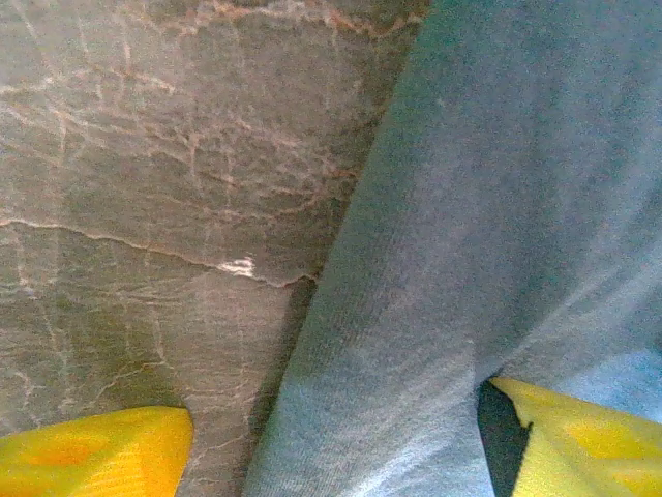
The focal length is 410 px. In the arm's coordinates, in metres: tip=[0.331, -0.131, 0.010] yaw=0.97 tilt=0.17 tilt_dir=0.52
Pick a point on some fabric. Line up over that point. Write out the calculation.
Fabric: pixel (498, 249)
Where the gripper would land: (331, 400)
Error right in the image ~ 0.030 m
Error up in the image ~ 0.039 m
Image right, in the arm's axes = (cos(yaw), sin(yaw)) = (cos(0.97), sin(0.97)) = (0.565, 0.825)
Image up, in the arm's axes = (-sin(yaw), cos(yaw)) = (-0.825, 0.565)
Move = error right * image right + error up * image up = 0.030 * (0.565, 0.825) + 0.039 * (-0.825, 0.565) = (-0.015, 0.047) m
Target = tip + move = (0.331, -0.131) + (-0.015, 0.047) = (0.316, -0.084) m
Distance to move = sqrt((-0.015)**2 + 0.047**2) = 0.049 m
Lined up before moving (within 0.02 m)? 0.049 >= 0.02, so no
